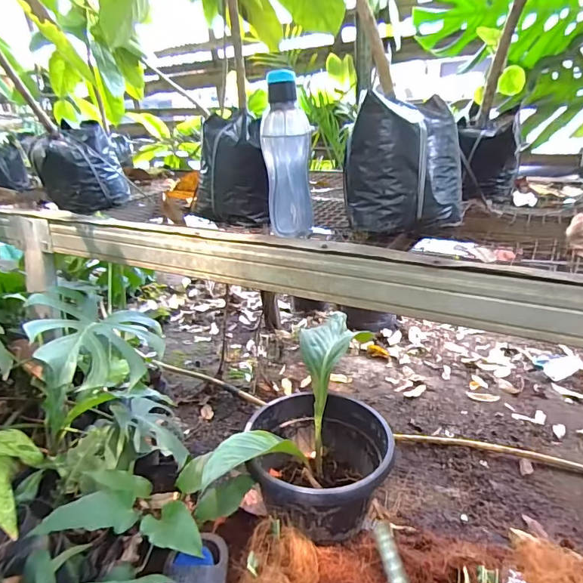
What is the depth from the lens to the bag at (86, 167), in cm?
102.6
